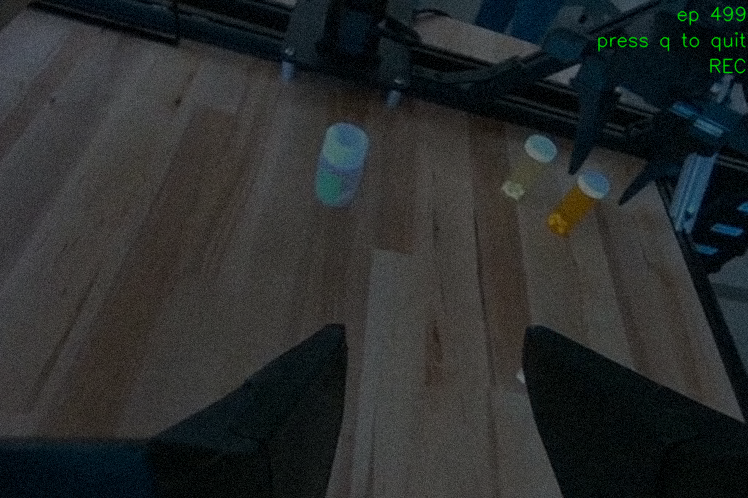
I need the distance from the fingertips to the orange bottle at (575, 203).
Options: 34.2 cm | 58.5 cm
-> 34.2 cm
